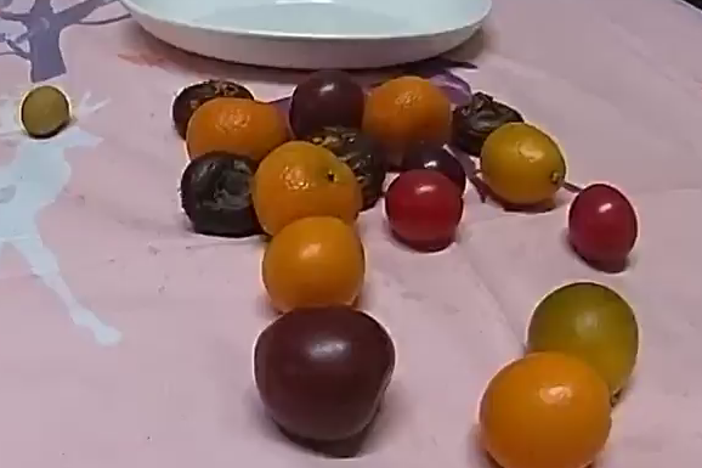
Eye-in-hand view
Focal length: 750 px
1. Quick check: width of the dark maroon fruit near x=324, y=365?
About 0.039 metres.
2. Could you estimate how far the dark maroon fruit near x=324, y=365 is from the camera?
That's 0.206 metres.
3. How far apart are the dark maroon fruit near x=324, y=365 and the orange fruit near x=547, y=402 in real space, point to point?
Roughly 0.063 metres in a straight line.
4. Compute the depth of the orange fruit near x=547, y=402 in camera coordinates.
Its depth is about 0.191 metres.
